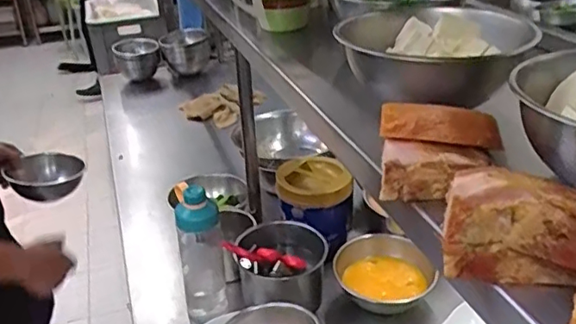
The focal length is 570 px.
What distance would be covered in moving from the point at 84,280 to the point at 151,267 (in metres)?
1.680

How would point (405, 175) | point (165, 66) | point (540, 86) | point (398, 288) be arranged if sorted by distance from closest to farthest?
point (405, 175) < point (540, 86) < point (398, 288) < point (165, 66)

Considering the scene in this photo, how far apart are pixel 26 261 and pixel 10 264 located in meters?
0.027

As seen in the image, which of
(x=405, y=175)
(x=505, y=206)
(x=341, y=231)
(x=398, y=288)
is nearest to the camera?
(x=505, y=206)

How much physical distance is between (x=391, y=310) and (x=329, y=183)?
0.262 m

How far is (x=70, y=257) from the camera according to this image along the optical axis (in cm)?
112.0

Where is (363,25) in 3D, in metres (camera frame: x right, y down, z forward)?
(0.070, -0.127, 0.532)

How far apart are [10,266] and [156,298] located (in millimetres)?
261

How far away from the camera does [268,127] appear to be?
1392mm

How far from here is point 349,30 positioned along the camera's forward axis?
0.521 m

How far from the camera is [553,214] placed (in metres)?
0.292

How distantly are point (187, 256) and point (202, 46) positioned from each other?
4.595 ft

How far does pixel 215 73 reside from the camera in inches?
93.35

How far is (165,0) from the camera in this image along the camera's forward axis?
8.265ft

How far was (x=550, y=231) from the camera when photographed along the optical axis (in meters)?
0.293

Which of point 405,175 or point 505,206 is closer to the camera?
point 505,206

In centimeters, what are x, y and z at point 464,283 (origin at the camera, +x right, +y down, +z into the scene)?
(10.0, 6.9, 32.4)

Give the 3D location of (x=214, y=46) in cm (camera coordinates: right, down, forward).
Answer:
(-29.4, -46.2, 228.0)

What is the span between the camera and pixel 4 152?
1.355 metres

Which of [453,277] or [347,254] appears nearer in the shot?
[453,277]

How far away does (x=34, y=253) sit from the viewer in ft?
3.429

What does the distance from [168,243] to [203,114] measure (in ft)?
2.317

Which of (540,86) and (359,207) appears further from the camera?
(359,207)
